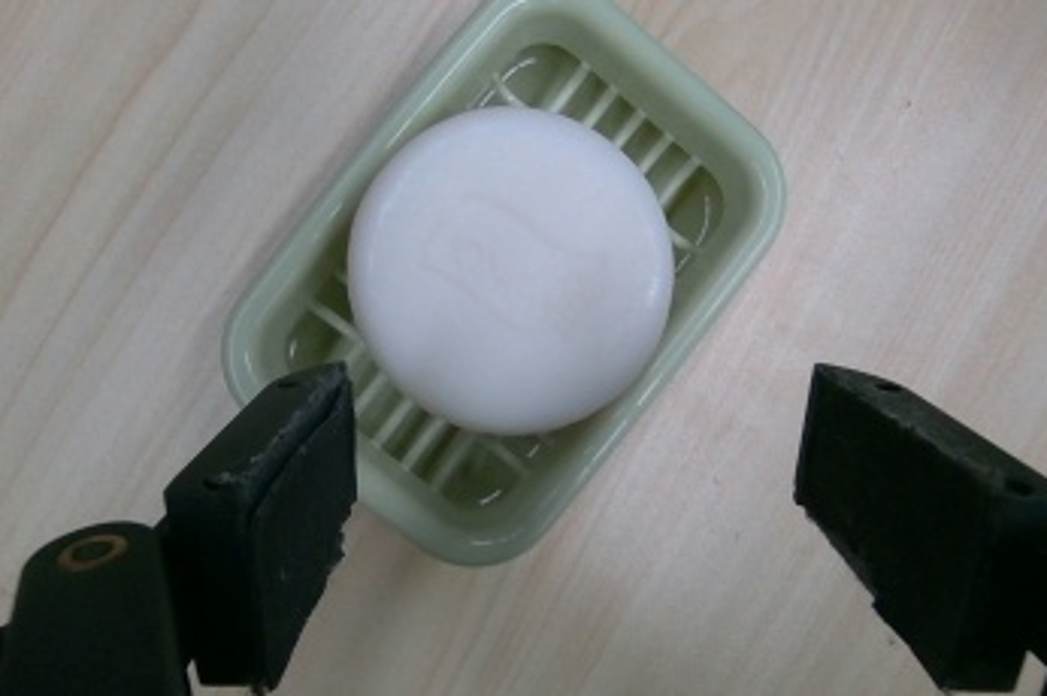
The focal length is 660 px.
With the gripper opened to 3.1 centimetres, will the round white soap bar fit between the fingers? Reply YES or NO.
NO
Say the depth of the round white soap bar. [centimeters] Just the number.
12.4
If I drew a straight line from the round white soap bar seen at (509, 264) to the soap dish seen at (473, 491), how long would it be? [centimeters] Just the number.
6.3
